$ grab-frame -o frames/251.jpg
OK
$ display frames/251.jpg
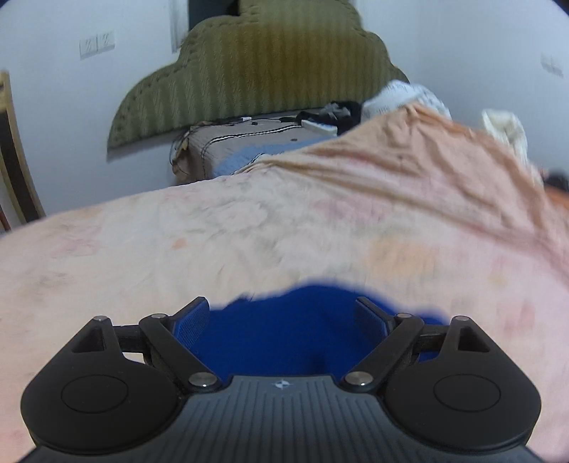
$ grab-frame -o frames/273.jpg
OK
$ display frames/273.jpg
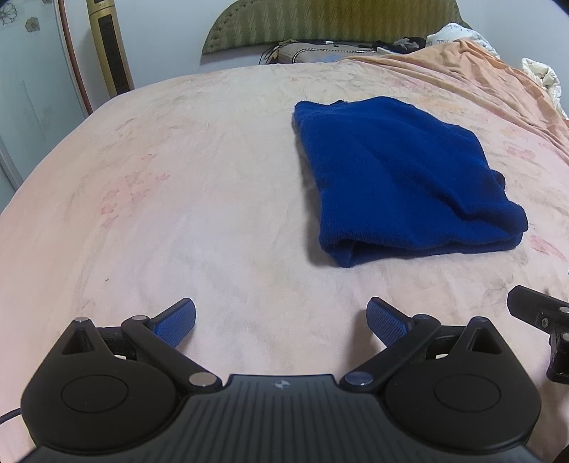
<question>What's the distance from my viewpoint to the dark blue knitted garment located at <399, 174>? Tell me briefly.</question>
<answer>Maybe 20.6cm.</answer>
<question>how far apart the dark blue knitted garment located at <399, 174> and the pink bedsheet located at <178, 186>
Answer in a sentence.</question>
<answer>I get 21.5cm.</answer>
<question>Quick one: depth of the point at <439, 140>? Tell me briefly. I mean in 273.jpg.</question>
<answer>24.5cm or so.</answer>
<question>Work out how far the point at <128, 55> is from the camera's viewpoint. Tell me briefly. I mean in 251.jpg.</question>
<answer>Depth: 83.6cm.</answer>
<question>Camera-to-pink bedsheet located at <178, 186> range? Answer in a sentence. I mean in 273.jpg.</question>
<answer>Its depth is about 26.1cm.</answer>
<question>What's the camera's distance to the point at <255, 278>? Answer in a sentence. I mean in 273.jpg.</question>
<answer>I'd say 18.1cm.</answer>
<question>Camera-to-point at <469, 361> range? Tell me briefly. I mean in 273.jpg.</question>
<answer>Close to 5.6cm.</answer>
